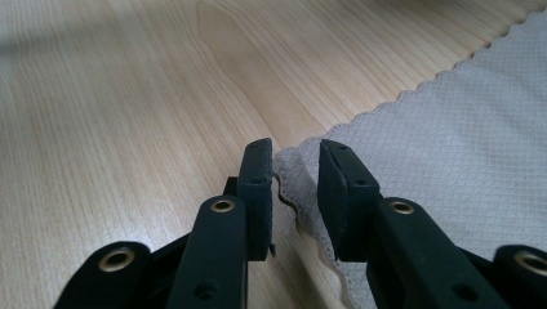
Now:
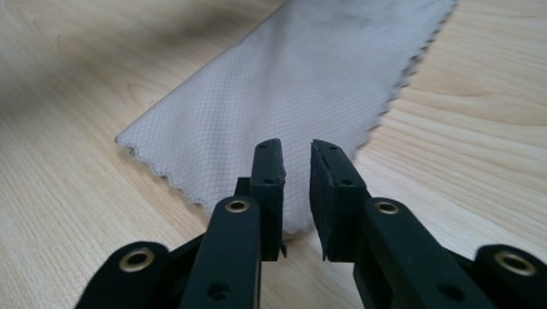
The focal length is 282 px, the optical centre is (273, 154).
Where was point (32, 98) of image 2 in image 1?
[156, 125]
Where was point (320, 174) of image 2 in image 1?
on the gripper
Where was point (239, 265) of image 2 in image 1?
on the gripper
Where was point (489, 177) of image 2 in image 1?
out of view
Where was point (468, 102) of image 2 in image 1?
out of view
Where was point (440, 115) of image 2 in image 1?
out of view
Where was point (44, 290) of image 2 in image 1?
out of view
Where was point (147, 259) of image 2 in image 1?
on the gripper
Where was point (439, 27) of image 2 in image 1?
out of view
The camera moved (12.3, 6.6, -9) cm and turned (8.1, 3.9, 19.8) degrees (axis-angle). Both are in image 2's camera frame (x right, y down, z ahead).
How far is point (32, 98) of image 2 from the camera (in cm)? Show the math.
Same point in image 1: (156, 125)
Lens distortion: small
Corrected for the turn = (156, 125) rotated by (-8.1, -3.9, -19.8) degrees = (136, 210)
Disparity in y = 210 − 98 = 112 px
Pixels from centre = 210 − 154 = 56 px
Depth = (focal length × move down − pixels from centre × move ahead) / disparity = (282 × 6.6 − 56 × (-9)) / 112 = (1861.2 − (-504)) / 112 = 2365.2 / 112 = 21.1 cm
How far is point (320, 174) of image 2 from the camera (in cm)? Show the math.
Same point in image 1: it moves with the camera, so can't triangulate
Depth by eye ≈ 8.7 cm
